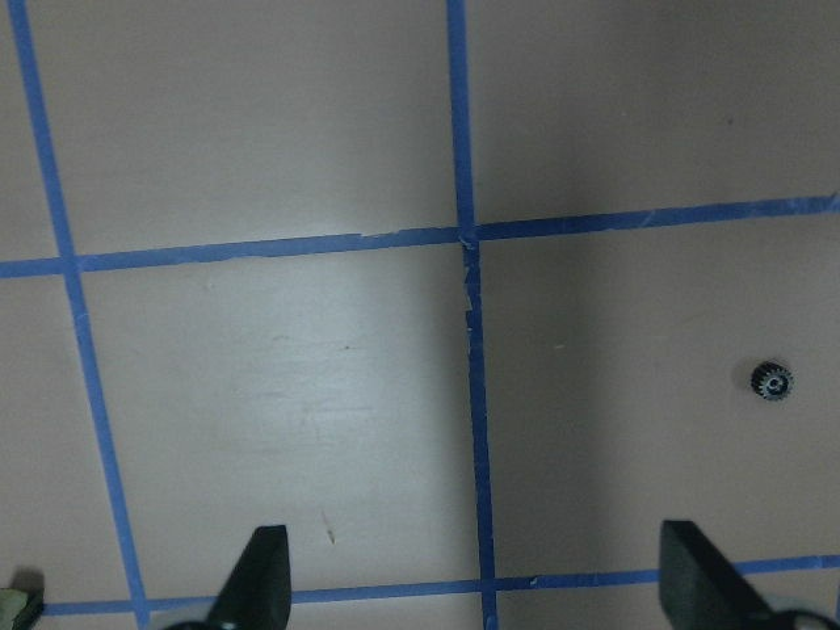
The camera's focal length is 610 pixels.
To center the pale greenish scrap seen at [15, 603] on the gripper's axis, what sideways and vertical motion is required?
282 millimeters to the left, then 156 millimeters down
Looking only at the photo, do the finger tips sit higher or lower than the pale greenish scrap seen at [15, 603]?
higher
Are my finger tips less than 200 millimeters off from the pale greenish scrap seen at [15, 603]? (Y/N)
N
